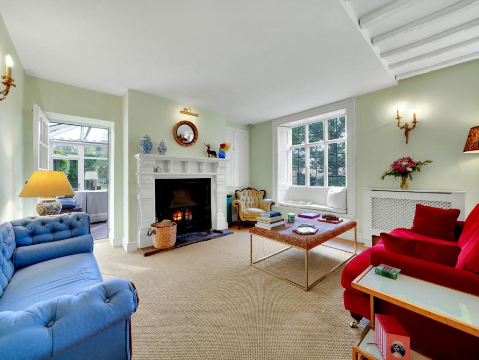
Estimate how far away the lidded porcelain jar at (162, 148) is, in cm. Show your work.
Edge pixels: (162, 140), (162, 154)
Real span ~ 24.4 cm
Apparent span = 154 - 140 = 14 px
Focal length ~ 210 px
Depth = focal length * real span / apparent span = 210 * 24.4 / 14 = 366.0 cm
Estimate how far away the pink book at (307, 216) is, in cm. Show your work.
Edge pixels: (298, 214), (319, 216)
Real span ~ 32.3 cm
Apparent span = sqrt((319 - 298)**2 + (216 - 214)**2) = 21 px
Depth = focal length * real span / apparent span = 210 * 32.3 / 21 = 323.0 cm
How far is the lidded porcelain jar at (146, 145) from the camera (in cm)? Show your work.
Edge pixels: (146, 134), (146, 154)
Real span ~ 30.4 cm
Apparent span = 154 - 134 = 20 px
Depth = focal length * real span / apparent span = 210 * 30.4 / 20 = 319.2 cm
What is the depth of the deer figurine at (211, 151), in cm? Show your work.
Edge pixels: (209, 143), (212, 157)
Real span ~ 29.2 cm
Apparent span = sqrt((212 - 209)**2 + (157 - 143)**2) = 14 px
Depth = focal length * real span / apparent span = 210 * 29.2 / 14 = 438.0 cm
